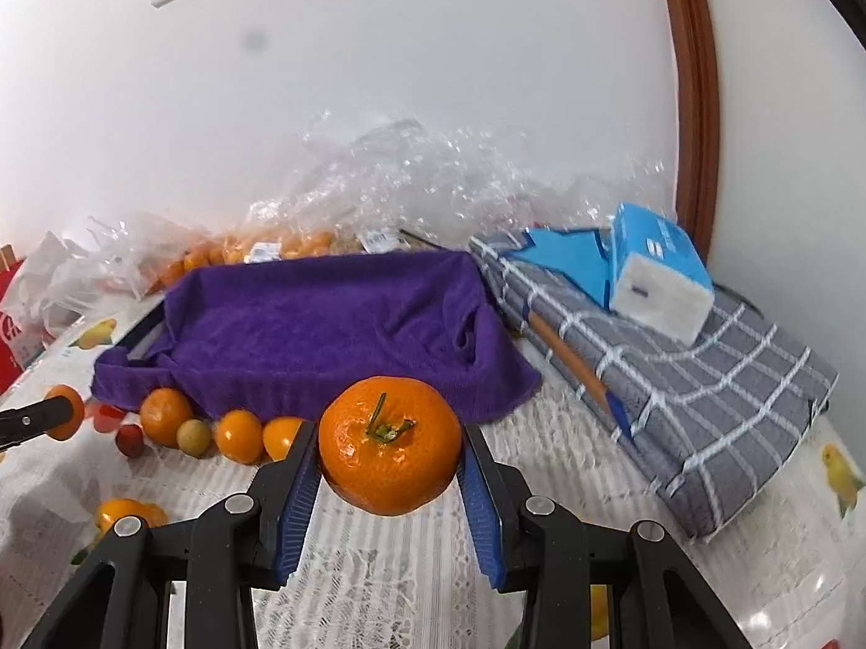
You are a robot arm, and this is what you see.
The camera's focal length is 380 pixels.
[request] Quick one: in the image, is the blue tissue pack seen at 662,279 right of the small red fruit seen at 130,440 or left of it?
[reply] right
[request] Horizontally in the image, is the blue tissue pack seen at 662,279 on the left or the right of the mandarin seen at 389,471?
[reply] right
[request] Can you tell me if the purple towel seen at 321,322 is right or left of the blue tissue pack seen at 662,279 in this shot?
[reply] left
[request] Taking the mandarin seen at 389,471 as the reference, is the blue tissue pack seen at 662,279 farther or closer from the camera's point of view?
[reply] farther
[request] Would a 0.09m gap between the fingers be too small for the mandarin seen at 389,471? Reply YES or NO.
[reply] NO
